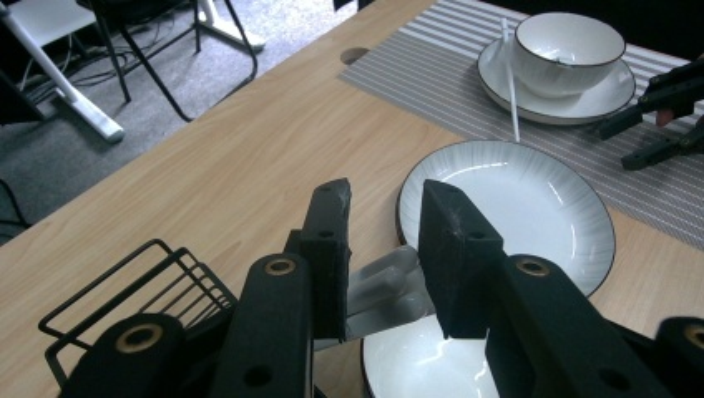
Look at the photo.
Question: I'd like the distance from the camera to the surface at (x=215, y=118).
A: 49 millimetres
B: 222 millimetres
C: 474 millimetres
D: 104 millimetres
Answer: C: 474 millimetres

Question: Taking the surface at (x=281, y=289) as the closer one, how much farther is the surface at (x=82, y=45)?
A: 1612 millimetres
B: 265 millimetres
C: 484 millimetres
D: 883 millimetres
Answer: A: 1612 millimetres

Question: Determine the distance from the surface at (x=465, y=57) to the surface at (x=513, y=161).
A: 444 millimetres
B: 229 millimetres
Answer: B: 229 millimetres

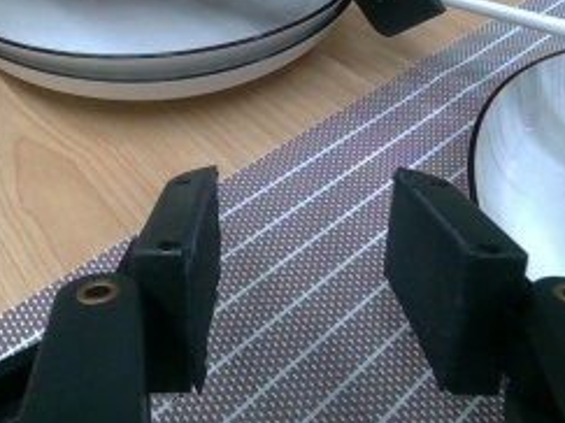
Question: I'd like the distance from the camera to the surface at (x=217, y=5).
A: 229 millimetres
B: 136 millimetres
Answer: A: 229 millimetres

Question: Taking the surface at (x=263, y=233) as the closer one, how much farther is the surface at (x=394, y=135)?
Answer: 32 millimetres

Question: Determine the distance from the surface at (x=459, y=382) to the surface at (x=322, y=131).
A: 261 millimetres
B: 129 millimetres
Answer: B: 129 millimetres

